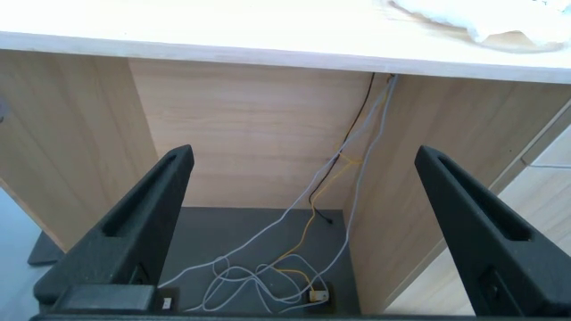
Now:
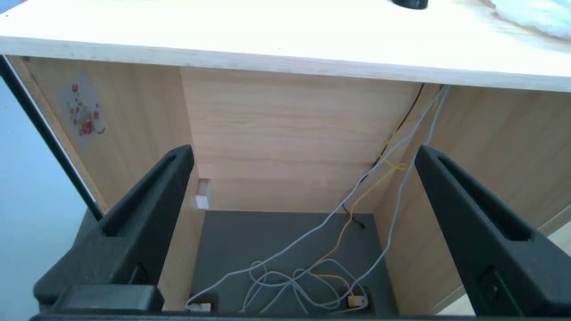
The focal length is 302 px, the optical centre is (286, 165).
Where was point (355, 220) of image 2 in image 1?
[322, 216]
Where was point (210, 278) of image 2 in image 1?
[172, 273]
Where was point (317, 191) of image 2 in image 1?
[282, 186]
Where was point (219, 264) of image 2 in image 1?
[182, 259]
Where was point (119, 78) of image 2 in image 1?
[27, 68]
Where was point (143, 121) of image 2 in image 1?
[69, 113]
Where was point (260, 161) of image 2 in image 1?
[220, 156]
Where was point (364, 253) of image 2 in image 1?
[329, 249]
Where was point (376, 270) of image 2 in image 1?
[337, 265]
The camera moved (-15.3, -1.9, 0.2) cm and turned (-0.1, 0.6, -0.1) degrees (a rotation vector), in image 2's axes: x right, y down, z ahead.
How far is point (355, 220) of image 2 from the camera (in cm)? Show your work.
Match in image 1: (322, 216)
Lens distortion: small
Corrected for the turn = (322, 216) rotated by (0.1, -0.6, 0.1) degrees = (319, 215)
Parallax in x = 319 - 355 = -36 px
Pixels from centre = 319 - 286 = 33 px
Depth = (focal length * move right - pixels from centre * move ahead) / parallax = (302 * (-15.3) - 33 * 0.2) / (-36) = (-4620.6 - 6.6) / (-36) = -4627.2 / (-36) = 128.5 cm
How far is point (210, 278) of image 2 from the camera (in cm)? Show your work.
Match in image 1: (172, 273)
Lens distortion: small
Corrected for the turn = (172, 273) rotated by (0.1, -0.6, 0.1) degrees = (168, 273)
Parallax in x = 168 - 210 = -42 px
Pixels from centre = 168 - 286 = -118 px
Depth = (focal length * move right - pixels from centre * move ahead) / parallax = (302 * (-15.3) - (-118) * 0.2) / (-42) = (-4620.6 - (-23.6)) / (-42) = -4597 / (-42) = 109.5 cm
